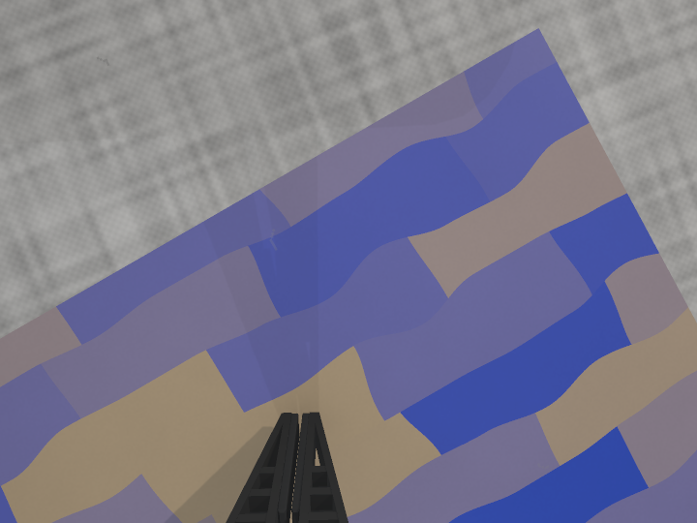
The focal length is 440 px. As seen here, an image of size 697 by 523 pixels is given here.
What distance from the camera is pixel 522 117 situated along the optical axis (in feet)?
0.36

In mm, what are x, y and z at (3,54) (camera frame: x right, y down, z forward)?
(-82, -49, 104)

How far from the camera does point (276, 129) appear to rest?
0.354ft

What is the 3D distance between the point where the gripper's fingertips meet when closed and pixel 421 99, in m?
0.09

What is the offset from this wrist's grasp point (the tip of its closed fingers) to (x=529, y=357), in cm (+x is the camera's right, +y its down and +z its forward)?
(5.8, -1.5, 0.5)

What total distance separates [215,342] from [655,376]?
0.373 feet

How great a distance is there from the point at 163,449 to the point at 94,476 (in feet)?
0.06

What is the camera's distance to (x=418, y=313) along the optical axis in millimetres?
111

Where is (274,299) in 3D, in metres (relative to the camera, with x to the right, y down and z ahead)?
(-0.018, 0.009, 0.109)

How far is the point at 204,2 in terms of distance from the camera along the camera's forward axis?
0.11 meters

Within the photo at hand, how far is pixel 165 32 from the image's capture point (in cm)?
10.6

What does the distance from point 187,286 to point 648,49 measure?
5.13 inches

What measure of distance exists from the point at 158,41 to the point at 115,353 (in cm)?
7.6

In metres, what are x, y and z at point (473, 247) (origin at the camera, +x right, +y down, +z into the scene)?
(0.032, -0.004, 0.111)

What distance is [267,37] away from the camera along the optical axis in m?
0.11

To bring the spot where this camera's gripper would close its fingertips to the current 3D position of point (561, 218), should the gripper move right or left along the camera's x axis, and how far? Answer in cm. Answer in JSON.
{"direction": "right", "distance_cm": 6.6}

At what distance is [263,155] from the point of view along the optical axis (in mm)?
108

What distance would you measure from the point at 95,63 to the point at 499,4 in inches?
3.92

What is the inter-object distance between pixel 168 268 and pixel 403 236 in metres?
0.06

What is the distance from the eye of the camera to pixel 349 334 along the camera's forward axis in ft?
0.36

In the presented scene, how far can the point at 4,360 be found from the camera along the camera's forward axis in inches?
4.18
